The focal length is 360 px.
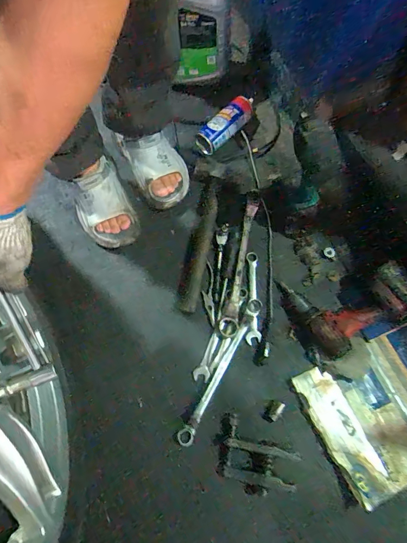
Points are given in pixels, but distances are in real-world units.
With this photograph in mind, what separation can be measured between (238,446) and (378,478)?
0.286 metres

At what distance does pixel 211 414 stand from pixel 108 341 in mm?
277

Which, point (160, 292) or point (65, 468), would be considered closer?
point (65, 468)

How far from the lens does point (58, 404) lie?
0.683 m

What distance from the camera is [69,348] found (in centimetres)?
75.8

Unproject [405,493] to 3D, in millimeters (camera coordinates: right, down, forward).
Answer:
(405, 446, 717)

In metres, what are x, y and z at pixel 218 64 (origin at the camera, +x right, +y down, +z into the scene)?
(0.041, -0.544, 0.938)

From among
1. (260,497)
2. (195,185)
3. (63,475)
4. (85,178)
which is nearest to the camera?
(63,475)

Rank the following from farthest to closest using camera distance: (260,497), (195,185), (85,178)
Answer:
(195,185) → (85,178) → (260,497)

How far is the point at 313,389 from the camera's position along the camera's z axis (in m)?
0.766

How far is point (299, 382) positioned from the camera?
2.530 ft

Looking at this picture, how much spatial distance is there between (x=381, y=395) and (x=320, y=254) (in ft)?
1.104

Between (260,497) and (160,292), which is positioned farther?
(160,292)

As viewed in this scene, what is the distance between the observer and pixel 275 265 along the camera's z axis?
2.828ft

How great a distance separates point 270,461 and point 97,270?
56.5 centimetres

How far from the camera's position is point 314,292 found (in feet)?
2.707

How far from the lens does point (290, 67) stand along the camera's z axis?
866mm

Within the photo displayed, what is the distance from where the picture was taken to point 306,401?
2.492 feet

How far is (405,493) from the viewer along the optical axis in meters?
0.717

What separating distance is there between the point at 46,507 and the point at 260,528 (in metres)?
0.391

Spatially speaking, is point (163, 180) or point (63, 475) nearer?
point (63, 475)

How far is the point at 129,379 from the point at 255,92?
2.654 feet

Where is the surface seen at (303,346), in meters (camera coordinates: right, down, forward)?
(0.222, 0.167, 0.797)
